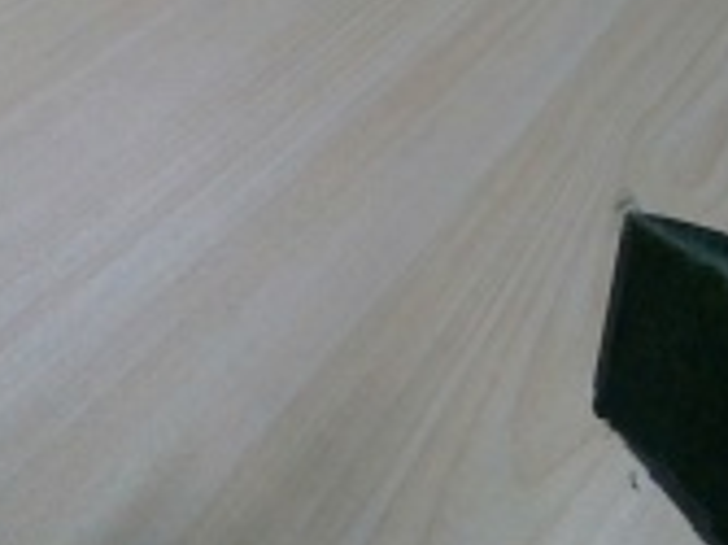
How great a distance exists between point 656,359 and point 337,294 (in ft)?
0.31

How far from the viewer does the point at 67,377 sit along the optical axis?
15.5cm

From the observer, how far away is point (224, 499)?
153mm

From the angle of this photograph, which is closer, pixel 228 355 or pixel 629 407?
pixel 629 407

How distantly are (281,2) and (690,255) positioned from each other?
161 mm

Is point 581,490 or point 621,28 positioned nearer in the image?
point 581,490

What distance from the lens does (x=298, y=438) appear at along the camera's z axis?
164 millimetres

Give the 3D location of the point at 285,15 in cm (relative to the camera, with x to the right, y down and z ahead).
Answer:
(-1.9, -6.2, 22.7)

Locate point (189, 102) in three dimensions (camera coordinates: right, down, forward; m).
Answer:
(-0.038, -0.037, 0.200)

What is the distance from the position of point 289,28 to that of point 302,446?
0.11m

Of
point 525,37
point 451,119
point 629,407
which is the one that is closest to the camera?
point 629,407

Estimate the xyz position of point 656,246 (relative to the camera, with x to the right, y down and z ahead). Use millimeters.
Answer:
(26, -3, 94)

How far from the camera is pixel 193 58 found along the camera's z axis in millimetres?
208

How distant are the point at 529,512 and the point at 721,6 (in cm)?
17.9

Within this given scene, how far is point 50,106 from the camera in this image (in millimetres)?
187

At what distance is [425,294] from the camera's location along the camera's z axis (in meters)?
0.19

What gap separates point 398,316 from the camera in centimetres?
18.6

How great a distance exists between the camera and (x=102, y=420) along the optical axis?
153 mm

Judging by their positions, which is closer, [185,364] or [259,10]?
[185,364]

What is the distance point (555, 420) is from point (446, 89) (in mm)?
84

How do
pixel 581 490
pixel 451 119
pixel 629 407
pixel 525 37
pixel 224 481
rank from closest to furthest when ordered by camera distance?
pixel 629 407 → pixel 224 481 → pixel 581 490 → pixel 451 119 → pixel 525 37

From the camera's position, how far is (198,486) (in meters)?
0.15

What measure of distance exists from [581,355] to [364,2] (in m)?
0.10
